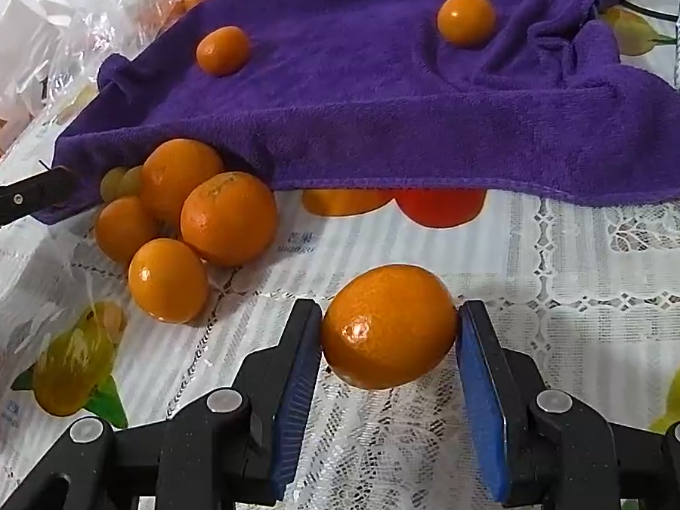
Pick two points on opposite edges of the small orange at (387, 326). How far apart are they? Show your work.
Actual span ≈ 2.9 cm
Edge pixels: (368, 271), (407, 381)
Span in the image = √((407 − 368)² + (381 − 271)²) = 117 px
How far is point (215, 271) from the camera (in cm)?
18.9
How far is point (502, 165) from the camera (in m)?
0.174
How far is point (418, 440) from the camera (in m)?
0.120
